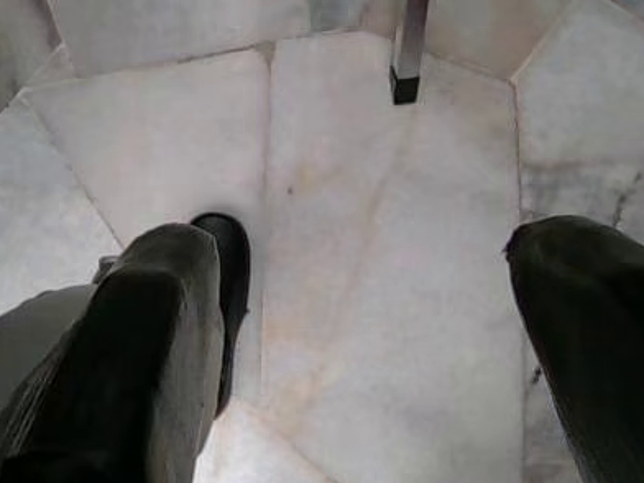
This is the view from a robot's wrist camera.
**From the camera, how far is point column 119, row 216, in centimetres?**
63.4 centimetres

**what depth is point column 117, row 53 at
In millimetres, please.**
614 millimetres

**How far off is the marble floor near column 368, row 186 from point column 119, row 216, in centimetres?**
24.4 centimetres

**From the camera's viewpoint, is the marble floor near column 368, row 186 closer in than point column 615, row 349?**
no

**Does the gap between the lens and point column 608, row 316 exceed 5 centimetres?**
yes

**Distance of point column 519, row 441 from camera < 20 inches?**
no

